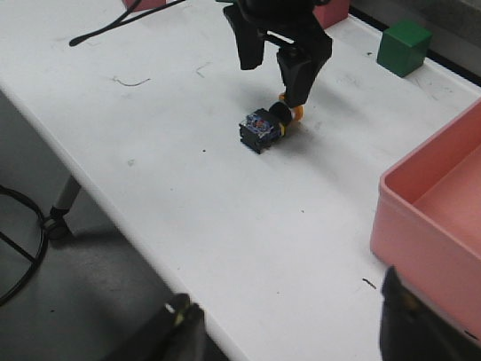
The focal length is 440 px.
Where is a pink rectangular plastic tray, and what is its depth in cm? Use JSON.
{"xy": [472, 217], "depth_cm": 45.9}
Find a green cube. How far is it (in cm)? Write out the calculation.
Position in the image: (405, 42)
Endpoints: (381, 40), (425, 55)
Size in the image = sqrt((425 - 381)^2 + (55 - 40)^2) = 46 px
Physical size ≈ 6.5 cm
Distance = focal length * physical size / size in the image = 440 * 6.5 / 46 = 62.2 cm
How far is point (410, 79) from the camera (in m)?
0.601
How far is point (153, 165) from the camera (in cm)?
48.8
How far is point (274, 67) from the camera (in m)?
0.606
